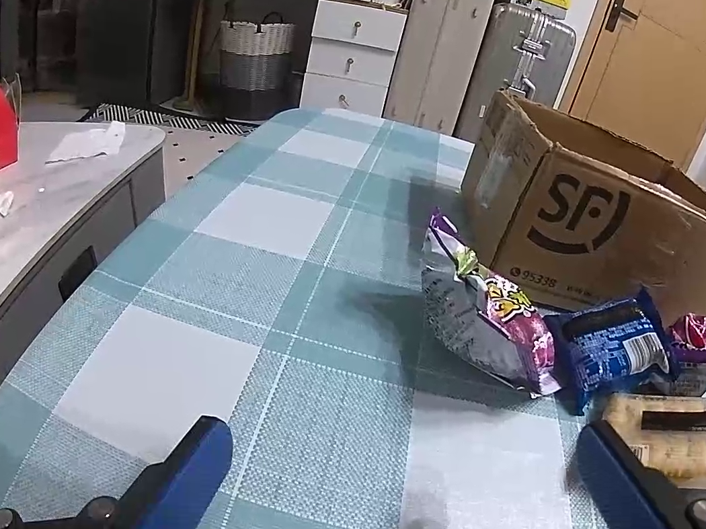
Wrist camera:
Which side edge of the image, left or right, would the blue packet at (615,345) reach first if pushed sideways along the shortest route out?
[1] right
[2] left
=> 1
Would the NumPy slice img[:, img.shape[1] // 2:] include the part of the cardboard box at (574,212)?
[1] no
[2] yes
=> 2
